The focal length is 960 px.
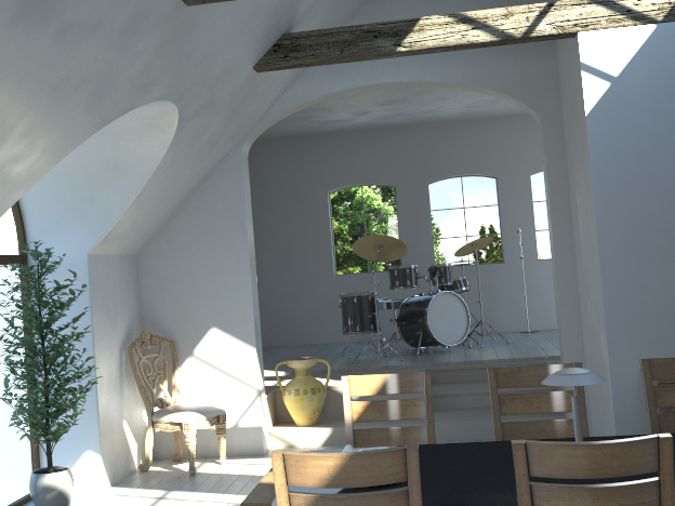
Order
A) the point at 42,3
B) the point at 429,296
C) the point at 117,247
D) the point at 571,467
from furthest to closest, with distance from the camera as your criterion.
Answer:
the point at 429,296 > the point at 117,247 > the point at 42,3 > the point at 571,467

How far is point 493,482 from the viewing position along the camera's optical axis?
3576 millimetres

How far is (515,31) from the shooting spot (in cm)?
687

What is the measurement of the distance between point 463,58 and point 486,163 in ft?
17.0

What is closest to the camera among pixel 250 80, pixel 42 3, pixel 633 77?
pixel 42 3

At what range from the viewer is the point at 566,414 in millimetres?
8265

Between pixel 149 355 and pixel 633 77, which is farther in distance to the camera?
pixel 149 355

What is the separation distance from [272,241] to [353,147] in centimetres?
175

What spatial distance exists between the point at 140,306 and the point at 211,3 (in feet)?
11.9

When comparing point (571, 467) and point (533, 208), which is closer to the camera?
point (571, 467)

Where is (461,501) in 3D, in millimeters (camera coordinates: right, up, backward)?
(429, -863, -3405)

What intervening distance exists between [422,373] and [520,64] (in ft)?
13.1

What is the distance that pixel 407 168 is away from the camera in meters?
13.4

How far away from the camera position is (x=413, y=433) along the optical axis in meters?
4.94

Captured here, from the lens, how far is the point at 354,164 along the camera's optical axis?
13449 mm

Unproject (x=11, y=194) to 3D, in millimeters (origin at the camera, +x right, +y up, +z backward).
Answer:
(-1840, 332, -5318)

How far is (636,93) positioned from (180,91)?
3158 millimetres

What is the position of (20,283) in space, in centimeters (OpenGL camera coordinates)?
(-244, -24, -728)

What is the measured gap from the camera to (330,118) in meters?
12.1

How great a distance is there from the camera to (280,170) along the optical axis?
1357 centimetres

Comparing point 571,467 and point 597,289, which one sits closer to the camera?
point 571,467

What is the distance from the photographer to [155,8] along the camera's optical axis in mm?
4999

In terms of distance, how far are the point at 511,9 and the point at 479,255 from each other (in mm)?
6754
